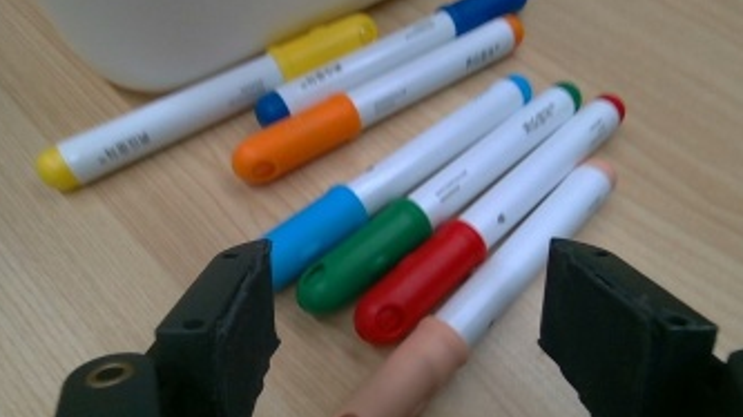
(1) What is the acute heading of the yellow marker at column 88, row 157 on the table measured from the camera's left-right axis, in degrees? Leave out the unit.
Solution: 36
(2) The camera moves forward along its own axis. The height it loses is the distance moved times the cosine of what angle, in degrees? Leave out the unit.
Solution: 31
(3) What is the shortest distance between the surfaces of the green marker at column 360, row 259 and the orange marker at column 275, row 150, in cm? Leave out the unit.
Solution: 2.7
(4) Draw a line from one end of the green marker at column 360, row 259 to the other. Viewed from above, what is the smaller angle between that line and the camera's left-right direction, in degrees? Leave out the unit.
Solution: 42
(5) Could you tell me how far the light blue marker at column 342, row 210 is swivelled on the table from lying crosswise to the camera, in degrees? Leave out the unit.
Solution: 42
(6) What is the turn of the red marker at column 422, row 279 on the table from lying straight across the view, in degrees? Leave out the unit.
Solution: 44
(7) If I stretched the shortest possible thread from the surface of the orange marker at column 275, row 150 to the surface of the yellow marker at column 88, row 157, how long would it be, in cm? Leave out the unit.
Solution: 1.9
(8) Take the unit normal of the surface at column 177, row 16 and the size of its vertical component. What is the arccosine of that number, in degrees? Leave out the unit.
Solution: 89
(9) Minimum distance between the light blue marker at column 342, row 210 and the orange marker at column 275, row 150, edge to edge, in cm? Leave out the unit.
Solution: 1.4
